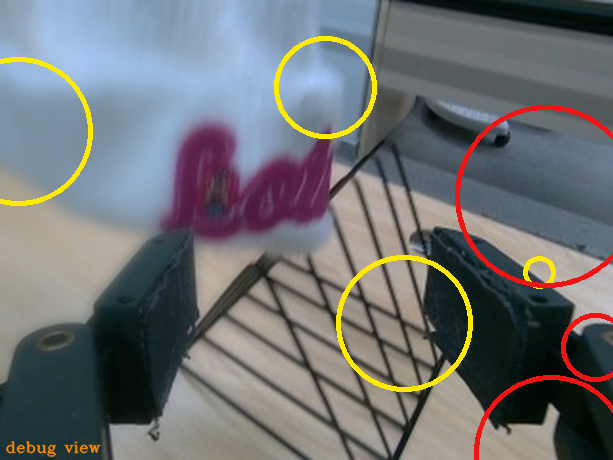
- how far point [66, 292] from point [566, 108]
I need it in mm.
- 1397 mm
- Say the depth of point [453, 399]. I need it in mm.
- 346 mm
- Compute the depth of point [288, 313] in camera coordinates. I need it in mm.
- 398 mm
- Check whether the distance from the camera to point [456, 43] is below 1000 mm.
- nope
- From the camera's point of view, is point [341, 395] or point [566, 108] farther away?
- point [566, 108]
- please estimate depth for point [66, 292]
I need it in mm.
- 398 mm
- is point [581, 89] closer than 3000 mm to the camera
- yep
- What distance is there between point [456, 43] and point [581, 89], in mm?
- 373 mm
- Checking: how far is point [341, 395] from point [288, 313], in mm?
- 92 mm
